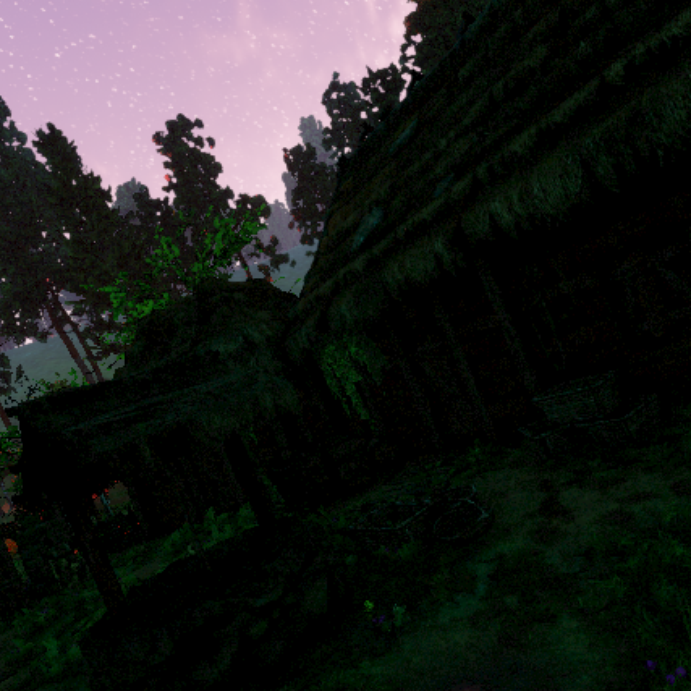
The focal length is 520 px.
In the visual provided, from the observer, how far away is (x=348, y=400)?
12.2m

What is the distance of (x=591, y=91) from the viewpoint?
667cm

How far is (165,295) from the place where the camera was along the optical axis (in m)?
26.2

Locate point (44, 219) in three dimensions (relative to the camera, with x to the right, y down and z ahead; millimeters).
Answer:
(-35280, -14463, 61719)

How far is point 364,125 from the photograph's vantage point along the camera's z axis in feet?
48.2

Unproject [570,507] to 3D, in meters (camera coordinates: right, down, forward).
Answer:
(2.30, 1.67, 5.20)

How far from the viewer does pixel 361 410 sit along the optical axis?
38.5 feet

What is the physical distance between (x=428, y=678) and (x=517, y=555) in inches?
64.2

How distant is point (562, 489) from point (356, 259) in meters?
6.47

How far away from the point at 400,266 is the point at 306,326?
343cm

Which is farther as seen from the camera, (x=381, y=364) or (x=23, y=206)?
(x=23, y=206)

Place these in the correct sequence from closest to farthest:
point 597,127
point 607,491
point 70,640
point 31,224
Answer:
point 607,491 < point 597,127 < point 70,640 < point 31,224

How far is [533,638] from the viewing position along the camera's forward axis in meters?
3.33

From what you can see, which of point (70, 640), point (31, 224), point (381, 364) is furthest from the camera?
point (31, 224)

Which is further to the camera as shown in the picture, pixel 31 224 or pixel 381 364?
pixel 31 224

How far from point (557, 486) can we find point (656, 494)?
128 cm

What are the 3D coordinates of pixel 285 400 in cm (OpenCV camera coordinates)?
(-58, 56, 502)

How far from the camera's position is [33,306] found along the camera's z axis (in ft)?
175

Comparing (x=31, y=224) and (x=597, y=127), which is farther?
(x=31, y=224)

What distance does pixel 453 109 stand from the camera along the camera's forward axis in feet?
33.8

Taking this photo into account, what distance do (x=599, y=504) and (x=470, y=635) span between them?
2.16 metres

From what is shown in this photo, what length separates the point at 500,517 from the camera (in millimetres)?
5672

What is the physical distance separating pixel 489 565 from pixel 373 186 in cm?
964
